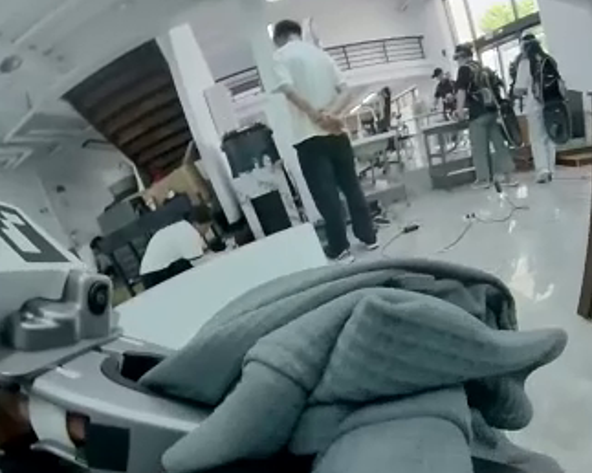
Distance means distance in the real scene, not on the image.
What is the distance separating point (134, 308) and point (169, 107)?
4.008 metres

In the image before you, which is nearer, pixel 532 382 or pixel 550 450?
pixel 550 450

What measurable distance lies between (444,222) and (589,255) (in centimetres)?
140.4

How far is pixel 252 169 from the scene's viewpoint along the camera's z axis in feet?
8.342

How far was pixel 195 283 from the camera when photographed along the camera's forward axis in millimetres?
657

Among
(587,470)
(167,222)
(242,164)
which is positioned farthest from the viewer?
(242,164)

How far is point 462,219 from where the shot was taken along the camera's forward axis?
75.12 inches

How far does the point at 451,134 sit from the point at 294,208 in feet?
6.588

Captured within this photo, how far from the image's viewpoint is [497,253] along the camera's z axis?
1.241 metres

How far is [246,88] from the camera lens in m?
7.438

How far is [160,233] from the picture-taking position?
218.7 cm

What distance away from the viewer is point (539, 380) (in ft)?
1.630

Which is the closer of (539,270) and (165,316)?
(165,316)

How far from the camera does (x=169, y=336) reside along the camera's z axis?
0.584 m

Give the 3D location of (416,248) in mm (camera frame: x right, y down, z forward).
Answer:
(766, 52, 1679)

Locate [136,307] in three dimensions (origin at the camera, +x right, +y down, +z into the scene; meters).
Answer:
(-0.404, 0.153, 0.672)

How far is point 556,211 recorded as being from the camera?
1.464 m

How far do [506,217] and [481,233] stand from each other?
1.168 feet

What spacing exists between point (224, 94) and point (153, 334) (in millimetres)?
4218

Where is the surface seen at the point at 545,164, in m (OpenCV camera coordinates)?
(2.395, -0.915, 2.135)

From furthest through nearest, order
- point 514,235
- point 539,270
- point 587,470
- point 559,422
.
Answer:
point 514,235
point 539,270
point 559,422
point 587,470

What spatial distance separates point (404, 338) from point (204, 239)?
2.321 m

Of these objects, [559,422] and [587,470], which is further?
[559,422]
